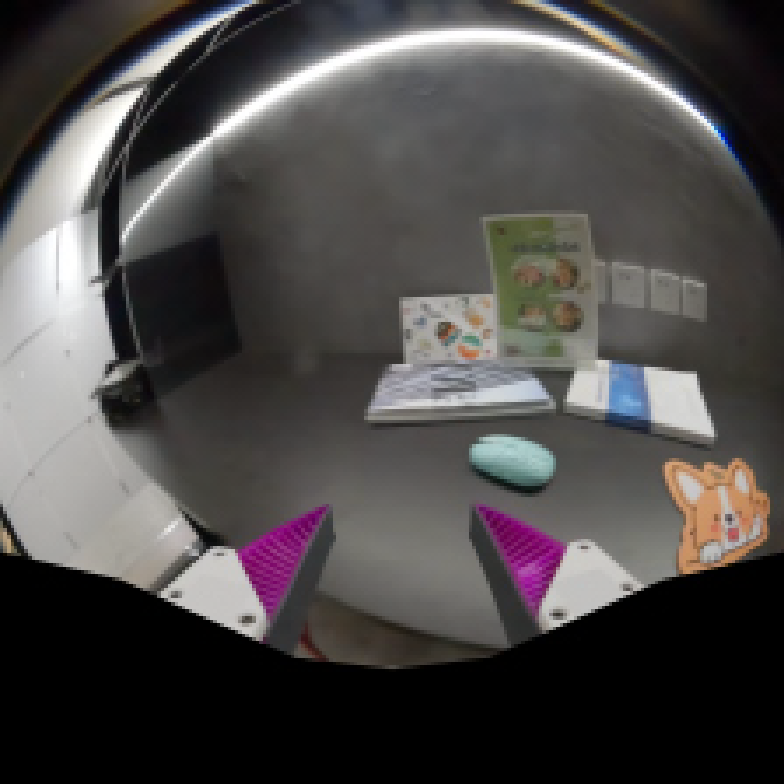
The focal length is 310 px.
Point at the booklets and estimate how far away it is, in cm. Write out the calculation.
Position in the image: (481, 379)
Endpoints: (371, 395), (543, 388)
Size in the image = √((543 - 371)² + (395 - 388)²) = 172 px
True size ≈ 30.9 cm
Distance from the camera = focal length · true size / size in the image = 310 · 30.9 / 172 = 55.7 cm
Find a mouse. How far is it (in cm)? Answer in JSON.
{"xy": [516, 460], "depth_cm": 31.7}
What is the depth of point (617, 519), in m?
0.236
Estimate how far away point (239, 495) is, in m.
0.357
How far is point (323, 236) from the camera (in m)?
0.726
